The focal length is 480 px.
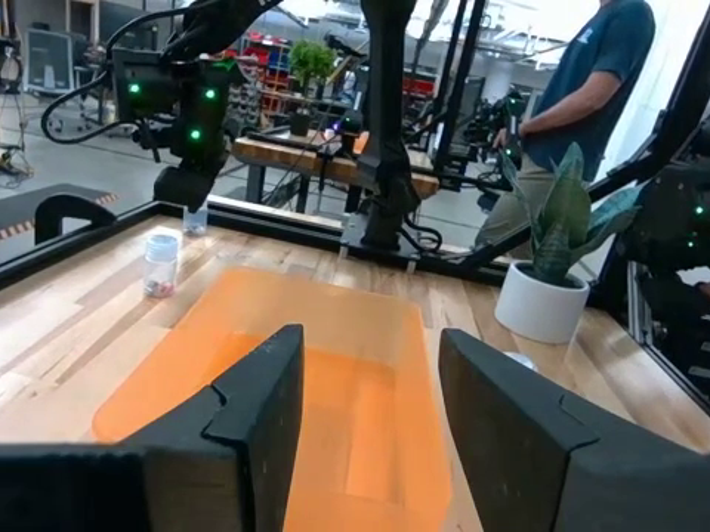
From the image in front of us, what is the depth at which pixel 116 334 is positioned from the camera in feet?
1.405

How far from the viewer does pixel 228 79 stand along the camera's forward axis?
22.02 inches

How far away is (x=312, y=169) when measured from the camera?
1.656 meters

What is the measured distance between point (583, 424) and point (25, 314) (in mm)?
493

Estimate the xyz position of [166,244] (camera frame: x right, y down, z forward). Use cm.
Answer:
(-20.6, -2.3, 51.3)

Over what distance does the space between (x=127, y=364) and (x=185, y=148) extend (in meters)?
0.303

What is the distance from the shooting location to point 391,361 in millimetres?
475

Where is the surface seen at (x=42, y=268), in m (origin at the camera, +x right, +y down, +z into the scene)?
(-0.347, 0.002, 0.513)

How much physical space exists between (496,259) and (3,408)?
0.662 metres

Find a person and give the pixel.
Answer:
[598, 89]

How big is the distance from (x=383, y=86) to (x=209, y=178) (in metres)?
0.272

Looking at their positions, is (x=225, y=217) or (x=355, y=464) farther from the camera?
(x=225, y=217)

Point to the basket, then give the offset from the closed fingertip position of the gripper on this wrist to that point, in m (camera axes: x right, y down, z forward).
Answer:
[354, 407], offset (-0.007, 0.099, 0.293)

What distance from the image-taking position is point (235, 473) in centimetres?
6.3

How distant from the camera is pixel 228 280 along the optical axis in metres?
0.451

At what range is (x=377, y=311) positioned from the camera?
18.66 inches

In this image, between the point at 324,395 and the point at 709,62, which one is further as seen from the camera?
the point at 709,62

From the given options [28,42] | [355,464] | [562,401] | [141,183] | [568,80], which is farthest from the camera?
[28,42]

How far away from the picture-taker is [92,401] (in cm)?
34.2
